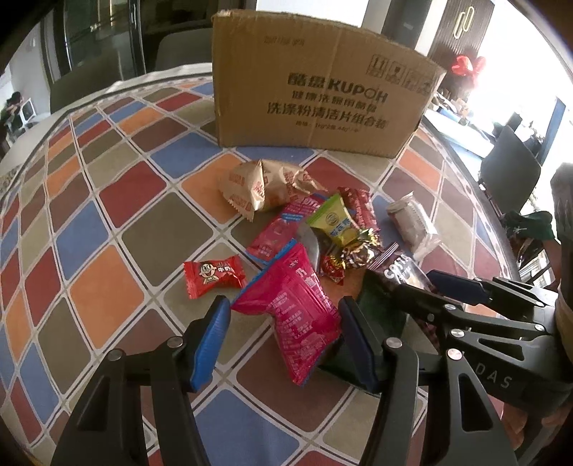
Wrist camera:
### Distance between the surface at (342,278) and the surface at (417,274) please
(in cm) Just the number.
6

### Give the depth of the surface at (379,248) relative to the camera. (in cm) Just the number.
16

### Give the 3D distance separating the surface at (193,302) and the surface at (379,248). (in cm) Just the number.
15

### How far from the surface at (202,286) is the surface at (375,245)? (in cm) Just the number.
13

